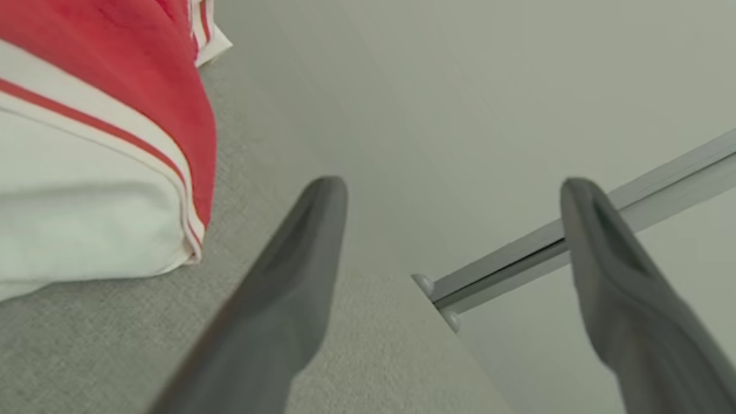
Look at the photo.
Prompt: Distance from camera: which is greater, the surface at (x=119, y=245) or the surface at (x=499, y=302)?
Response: The surface at (x=499, y=302)

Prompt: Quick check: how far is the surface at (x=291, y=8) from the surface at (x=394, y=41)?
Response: 12.6cm

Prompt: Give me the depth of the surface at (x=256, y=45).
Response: 71.1cm

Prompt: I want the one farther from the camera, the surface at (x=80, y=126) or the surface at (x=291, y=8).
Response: The surface at (x=291, y=8)

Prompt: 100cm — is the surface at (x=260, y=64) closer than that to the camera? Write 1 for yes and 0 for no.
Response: 1

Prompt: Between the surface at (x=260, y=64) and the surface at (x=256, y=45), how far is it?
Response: 2.4cm

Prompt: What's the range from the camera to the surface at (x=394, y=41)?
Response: 67.1cm

